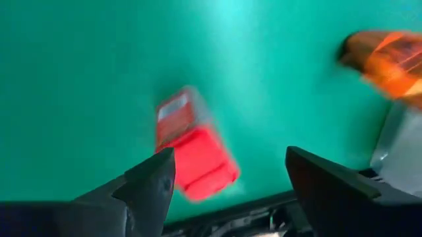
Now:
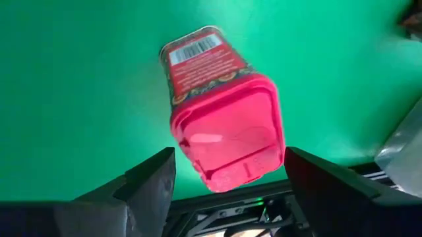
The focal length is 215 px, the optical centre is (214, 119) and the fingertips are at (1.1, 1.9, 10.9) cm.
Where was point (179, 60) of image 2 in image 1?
[163, 115]
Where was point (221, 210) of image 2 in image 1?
[231, 221]
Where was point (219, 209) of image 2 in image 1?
[230, 221]
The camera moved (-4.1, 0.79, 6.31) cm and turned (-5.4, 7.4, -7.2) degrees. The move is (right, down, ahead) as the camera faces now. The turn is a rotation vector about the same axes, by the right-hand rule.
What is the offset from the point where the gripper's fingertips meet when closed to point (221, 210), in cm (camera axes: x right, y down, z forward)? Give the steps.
Same point in image 1: (231, 221)
Lens distortion: small
Corrected for the turn = (231, 221) rotated by (5.4, -7.4, 7.2) degrees = (192, 197)
Shift in x = 192 - 221 = -29 px
Pixels from centre = 192 - 214 = -22 px
Depth = (focal length * move right - pixels from centre * move ahead) / shift = (215 * (-4.1) - (-22) * 6.31) / (-29) = (-881.5 - (-138.82)) / (-29) = -742.68 / (-29) = 25.6 cm
Right of the camera = (x - centre x) * depth / focal length = (221 - 214) * 25.6 / 215 = 0.8 cm
Down from the camera = (y - centre y) * depth / focal length = (210 - 119) * 25.6 / 215 = 10.8 cm
From the fingertips = (right, down, depth) - fingertips = (0.8, 10.8, 25.6) - (1.1, 1.9, 10.9) = (-0.3, 8.9, 14.7) cm
Is that point where the fingertips would close? no
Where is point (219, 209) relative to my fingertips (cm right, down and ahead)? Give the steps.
Same point in image 1: (230, 221)
Lens distortion: small
Corrected for the turn = (230, 221) rotated by (5.4, -7.4, 7.2) degrees = (191, 197)
Shift in x = 191 - 219 = -28 px
Pixels from centre = 191 - 214 = -23 px
Depth = (focal length * move right - pixels from centre * move ahead) / shift = (215 * (-4.1) - (-23) * 6.31) / (-28) = (-881.5 - (-145.13)) / (-28) = -736.37 / (-28) = 26.3 cm
Right of the camera = (x - centre x) * depth / focal length = (219 - 214) * 26.3 / 215 = 0.6 cm
Down from the camera = (y - centre y) * depth / focal length = (209 - 119) * 26.3 / 215 = 11.0 cm
From the fingertips = (right, down, depth) - fingertips = (0.6, 11.0, 26.3) - (1.1, 1.9, 10.9) = (-0.5, 9.1, 15.4) cm
Is that point where the fingertips would close? no
